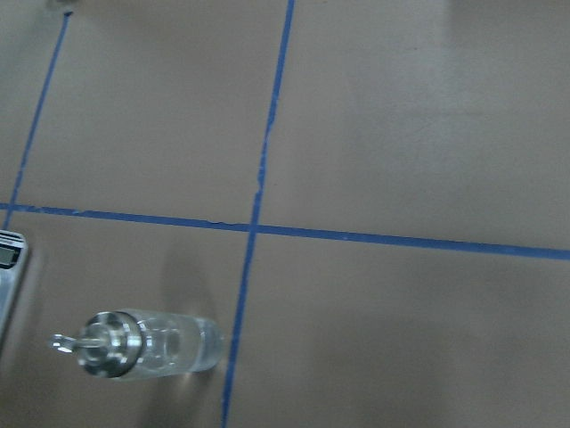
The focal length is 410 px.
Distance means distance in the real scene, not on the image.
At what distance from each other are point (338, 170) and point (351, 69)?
0.450ft

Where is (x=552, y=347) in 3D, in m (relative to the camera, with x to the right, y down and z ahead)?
(0.252, 0.127, 0.388)

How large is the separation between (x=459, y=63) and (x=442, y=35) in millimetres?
46

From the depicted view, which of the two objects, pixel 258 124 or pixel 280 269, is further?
pixel 258 124

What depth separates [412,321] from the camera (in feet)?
1.400

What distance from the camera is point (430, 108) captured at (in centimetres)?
48.3

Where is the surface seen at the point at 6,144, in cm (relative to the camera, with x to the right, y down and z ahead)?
(-44.8, -11.0, 65.7)

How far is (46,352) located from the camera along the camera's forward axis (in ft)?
1.753

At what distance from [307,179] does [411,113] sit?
0.477 feet

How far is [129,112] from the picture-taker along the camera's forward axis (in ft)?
1.987

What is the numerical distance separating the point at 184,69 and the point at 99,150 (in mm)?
172

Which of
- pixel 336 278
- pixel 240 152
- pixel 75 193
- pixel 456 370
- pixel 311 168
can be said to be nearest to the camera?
pixel 456 370

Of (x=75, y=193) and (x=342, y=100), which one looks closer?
(x=342, y=100)

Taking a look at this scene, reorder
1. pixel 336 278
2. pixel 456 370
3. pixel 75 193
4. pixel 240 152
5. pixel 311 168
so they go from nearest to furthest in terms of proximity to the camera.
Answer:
1. pixel 456 370
2. pixel 336 278
3. pixel 311 168
4. pixel 240 152
5. pixel 75 193

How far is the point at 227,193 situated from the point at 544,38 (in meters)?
0.414

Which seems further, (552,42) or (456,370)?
(552,42)

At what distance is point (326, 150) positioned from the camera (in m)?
0.505

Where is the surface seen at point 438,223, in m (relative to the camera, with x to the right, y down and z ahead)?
(0.165, 0.012, 0.447)

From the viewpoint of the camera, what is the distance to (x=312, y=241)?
47.9 centimetres

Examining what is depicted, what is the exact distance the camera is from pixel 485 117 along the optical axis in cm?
46.4

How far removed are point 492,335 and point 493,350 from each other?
1.4cm

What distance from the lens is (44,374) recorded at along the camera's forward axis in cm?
52.7

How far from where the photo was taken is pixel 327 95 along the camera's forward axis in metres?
0.524
